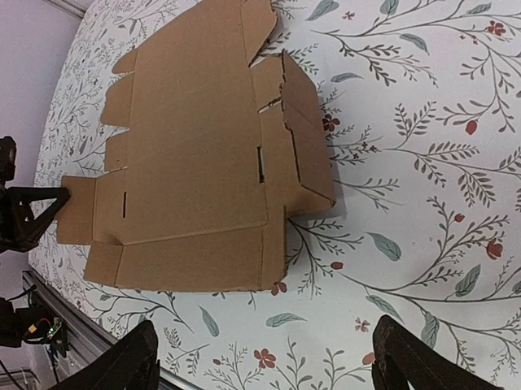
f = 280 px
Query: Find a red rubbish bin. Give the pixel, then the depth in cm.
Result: Red rubbish bin not found.
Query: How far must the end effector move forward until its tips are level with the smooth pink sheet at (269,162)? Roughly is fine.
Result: Smooth pink sheet not found.
